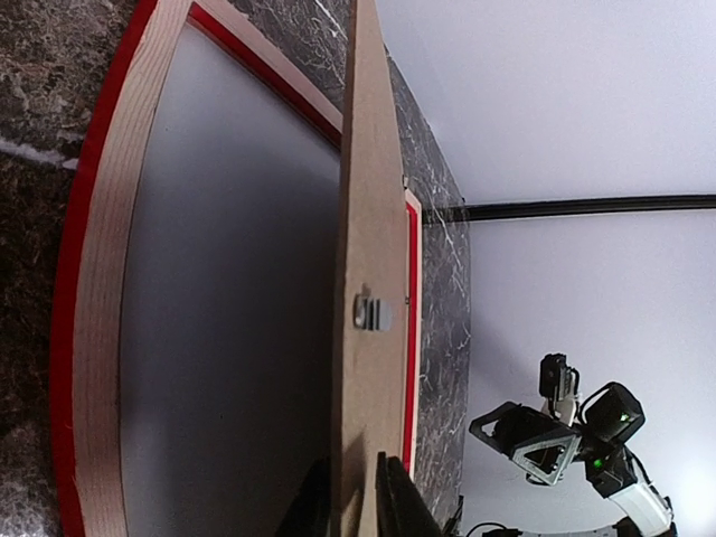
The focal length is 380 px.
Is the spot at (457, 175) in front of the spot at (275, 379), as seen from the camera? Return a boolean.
false
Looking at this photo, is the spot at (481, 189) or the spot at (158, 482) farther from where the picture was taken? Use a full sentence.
In this photo, of the spot at (481, 189) and the spot at (158, 482), the more distant one is the spot at (481, 189).
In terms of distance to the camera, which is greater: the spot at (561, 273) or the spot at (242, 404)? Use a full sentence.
As for the spot at (561, 273) and the spot at (242, 404), the farther away is the spot at (561, 273).
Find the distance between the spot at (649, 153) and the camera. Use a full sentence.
Looking through the camera, the spot at (649, 153) is about 0.580m away.
